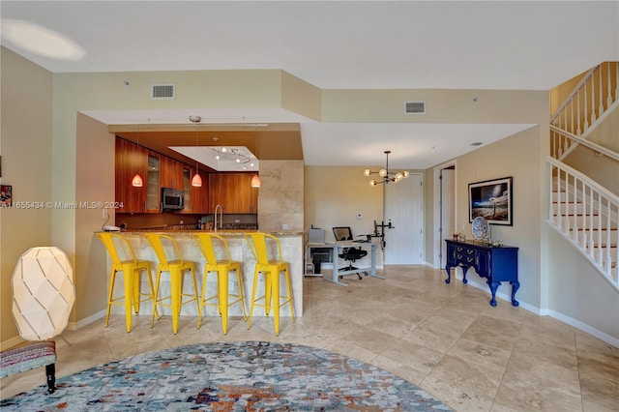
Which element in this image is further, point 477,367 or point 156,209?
point 156,209

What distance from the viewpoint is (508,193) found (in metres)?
4.04

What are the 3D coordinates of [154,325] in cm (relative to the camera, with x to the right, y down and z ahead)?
(-182, 140, 319)

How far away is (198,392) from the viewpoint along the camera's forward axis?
6.70 feet

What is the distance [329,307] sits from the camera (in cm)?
384

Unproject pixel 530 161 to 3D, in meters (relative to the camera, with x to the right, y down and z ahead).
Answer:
(3.00, -0.61, 3.68)

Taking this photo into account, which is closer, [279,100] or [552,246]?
[279,100]

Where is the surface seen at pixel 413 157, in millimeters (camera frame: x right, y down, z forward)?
(2118, -995, 5520)

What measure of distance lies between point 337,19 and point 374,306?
3.48m

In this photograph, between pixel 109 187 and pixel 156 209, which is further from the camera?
pixel 156 209

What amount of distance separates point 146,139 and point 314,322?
3.59 metres

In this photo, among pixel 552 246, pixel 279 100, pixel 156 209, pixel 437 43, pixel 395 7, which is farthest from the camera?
pixel 156 209

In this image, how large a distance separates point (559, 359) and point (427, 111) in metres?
2.89

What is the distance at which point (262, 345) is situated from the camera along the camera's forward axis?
2742mm

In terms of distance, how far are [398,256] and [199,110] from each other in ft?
18.5

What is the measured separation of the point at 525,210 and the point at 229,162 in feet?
20.3

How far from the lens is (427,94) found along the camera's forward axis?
345 cm

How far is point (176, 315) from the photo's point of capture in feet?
9.69

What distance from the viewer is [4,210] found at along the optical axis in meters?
2.58

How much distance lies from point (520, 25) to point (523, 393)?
2.93m

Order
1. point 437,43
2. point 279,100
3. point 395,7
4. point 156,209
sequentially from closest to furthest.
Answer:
point 395,7, point 437,43, point 279,100, point 156,209

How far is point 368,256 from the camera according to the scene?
21.4 feet

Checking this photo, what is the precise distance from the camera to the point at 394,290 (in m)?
4.65
